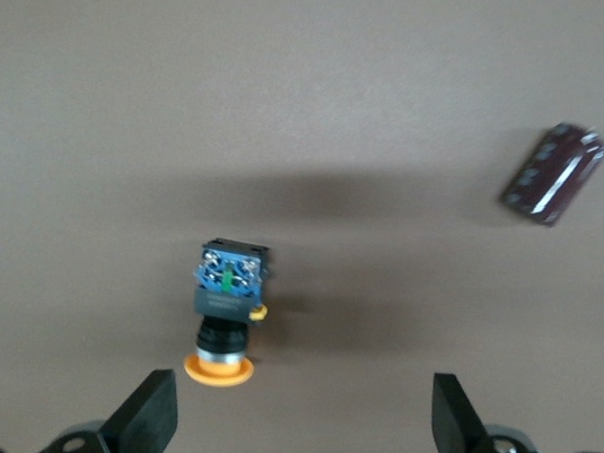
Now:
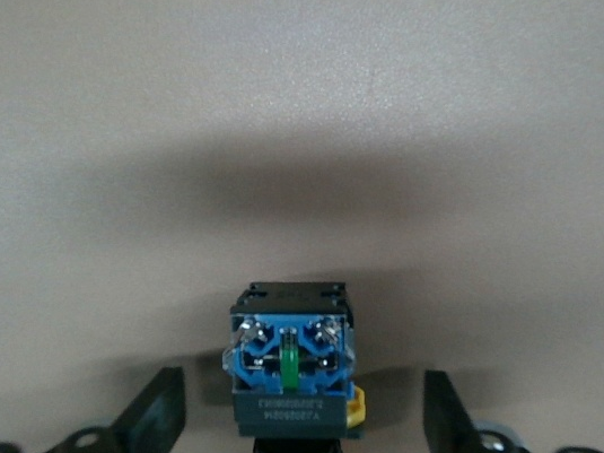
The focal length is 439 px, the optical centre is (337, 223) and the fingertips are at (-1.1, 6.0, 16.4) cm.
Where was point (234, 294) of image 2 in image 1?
[206, 240]
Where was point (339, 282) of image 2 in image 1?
[266, 246]
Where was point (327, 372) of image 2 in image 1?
[245, 286]
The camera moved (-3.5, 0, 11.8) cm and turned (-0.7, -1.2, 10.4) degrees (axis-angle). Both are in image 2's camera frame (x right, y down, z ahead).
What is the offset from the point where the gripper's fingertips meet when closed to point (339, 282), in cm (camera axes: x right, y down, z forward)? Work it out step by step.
In image 1: (266, 246)
Lens distortion: small
With the camera's turn undone = (266, 246) rotated by (0.7, 1.2, -10.4) degrees = (280, 252)
Disparity in x = 280 - 339 = -59 px
Pixels from centre = 280 - 337 = -57 px
Depth = (focal length · move right - pixels from centre · move ahead) / disparity = (439 · (-3.5) - (-57) · 11.8) / (-59) = (-1536.5 - (-672.6)) / (-59) = -863.9 / (-59) = 14.6 cm
Right of the camera = (x - centre x) · depth / focal length = (339 - 337) · 14.6 / 439 = 0.1 cm
Down from the camera = (y - centre y) · depth / focal length = (282 - 223) · 14.6 / 439 = 2.0 cm
From the fingertips = (right, down, depth) - fingertips = (0.1, 2.0, 14.6) - (-1.1, 6.0, 16.4) = (1.2, -4.0, -1.8) cm
Would closing now pinch that exact spot? no
